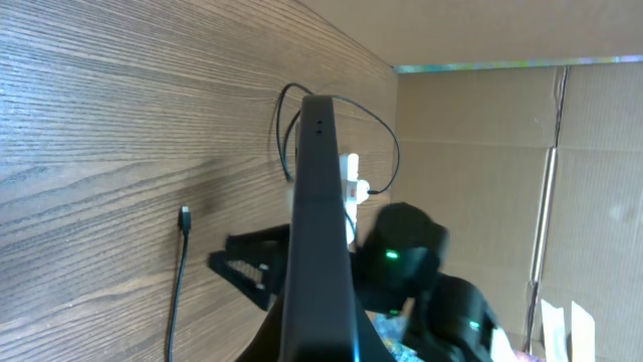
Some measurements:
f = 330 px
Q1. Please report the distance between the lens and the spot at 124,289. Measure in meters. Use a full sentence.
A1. Relative to the camera, the spot at 124,289 sits at a depth of 0.328 meters.

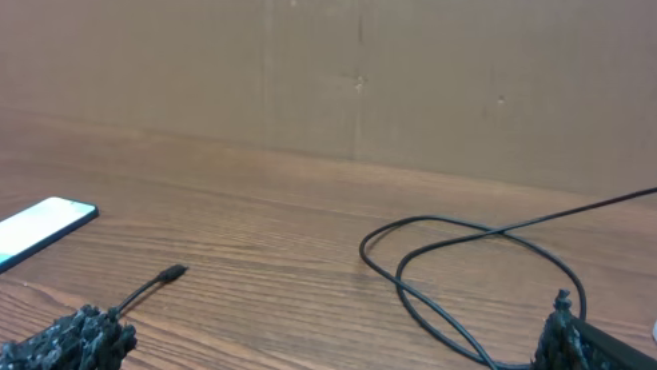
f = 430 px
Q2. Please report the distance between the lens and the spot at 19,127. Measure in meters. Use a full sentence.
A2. Relative to the camera, the spot at 19,127 sits at a depth of 0.760 meters.

